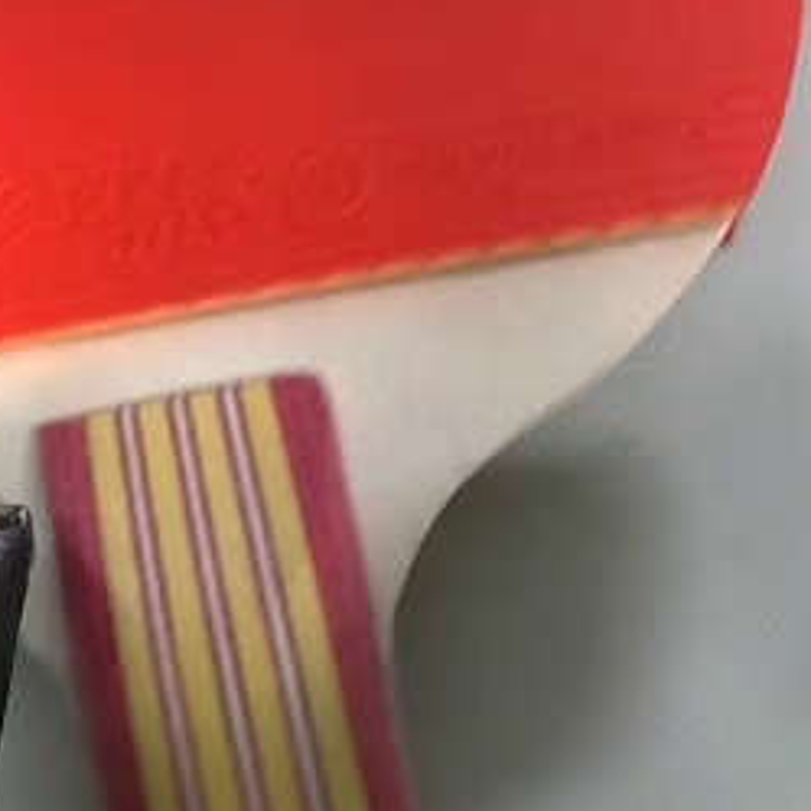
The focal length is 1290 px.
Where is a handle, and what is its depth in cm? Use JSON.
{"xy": [255, 763], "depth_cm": 10.7}
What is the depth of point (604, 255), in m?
0.108
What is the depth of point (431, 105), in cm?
11.0
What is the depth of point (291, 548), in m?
0.100
